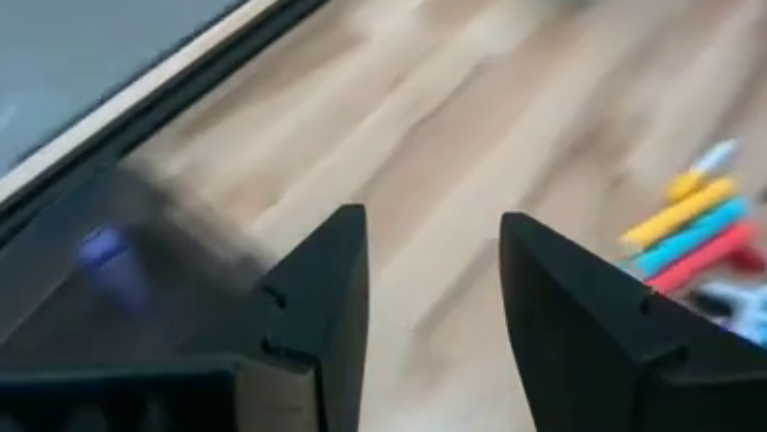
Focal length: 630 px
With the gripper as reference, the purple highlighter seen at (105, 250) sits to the left.
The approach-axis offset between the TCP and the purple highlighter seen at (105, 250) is 10.2 in.
